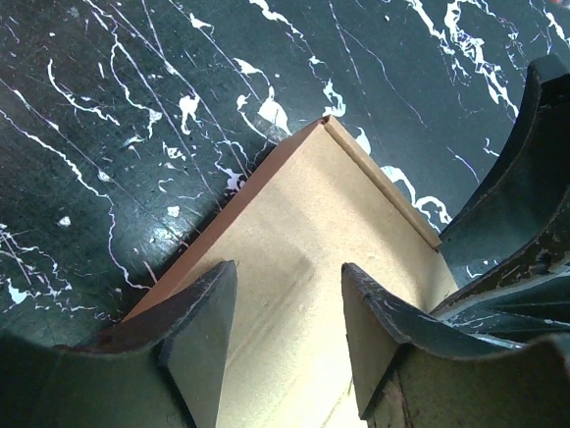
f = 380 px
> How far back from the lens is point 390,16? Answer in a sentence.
It's roughly 263 mm from the lens.
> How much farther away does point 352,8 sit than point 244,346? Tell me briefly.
Something like 99 mm.
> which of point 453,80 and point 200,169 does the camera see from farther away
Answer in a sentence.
The farther one is point 453,80.
